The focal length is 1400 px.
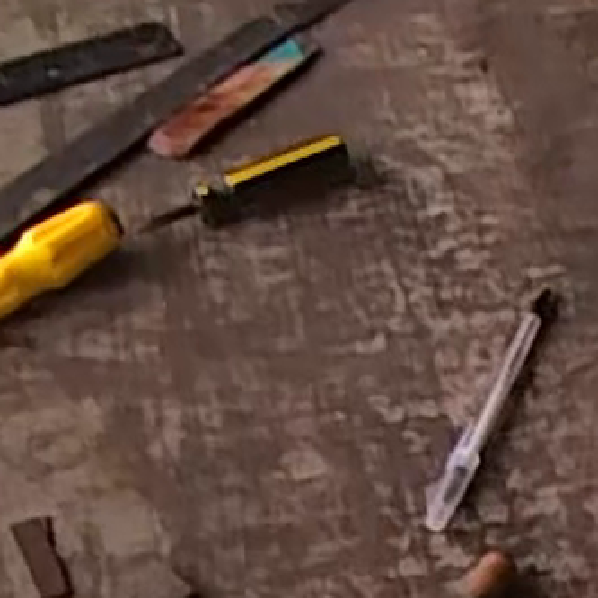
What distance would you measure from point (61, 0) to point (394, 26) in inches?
8.38

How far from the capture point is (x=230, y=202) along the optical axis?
0.72 metres

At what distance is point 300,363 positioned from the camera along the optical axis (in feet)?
2.14

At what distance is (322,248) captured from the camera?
71.2 cm

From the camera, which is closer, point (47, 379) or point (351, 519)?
point (351, 519)

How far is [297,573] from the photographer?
0.57 meters

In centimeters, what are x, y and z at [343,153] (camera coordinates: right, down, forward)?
(2.4, -7.7, 74.3)

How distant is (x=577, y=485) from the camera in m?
0.59

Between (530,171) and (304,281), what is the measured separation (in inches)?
5.70

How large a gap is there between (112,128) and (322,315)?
0.18 metres

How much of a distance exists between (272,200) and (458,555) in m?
0.24

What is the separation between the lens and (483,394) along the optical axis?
0.63 meters

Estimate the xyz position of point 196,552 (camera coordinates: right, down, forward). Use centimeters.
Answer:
(-4.2, 10.4, 57.4)

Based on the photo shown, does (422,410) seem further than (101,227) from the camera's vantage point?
No

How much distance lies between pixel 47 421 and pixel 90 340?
0.168 feet

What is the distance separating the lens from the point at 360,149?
0.77 meters

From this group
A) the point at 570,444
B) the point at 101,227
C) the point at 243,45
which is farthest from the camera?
the point at 243,45

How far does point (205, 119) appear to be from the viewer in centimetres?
78.9

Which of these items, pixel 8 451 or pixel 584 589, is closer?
pixel 584 589

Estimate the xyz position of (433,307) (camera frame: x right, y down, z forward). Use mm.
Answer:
(65, 4, 674)

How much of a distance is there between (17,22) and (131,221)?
22.9 cm

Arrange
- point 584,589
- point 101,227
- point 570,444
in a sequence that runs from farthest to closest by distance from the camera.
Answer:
point 101,227 > point 570,444 > point 584,589

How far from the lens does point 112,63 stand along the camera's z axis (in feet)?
2.77
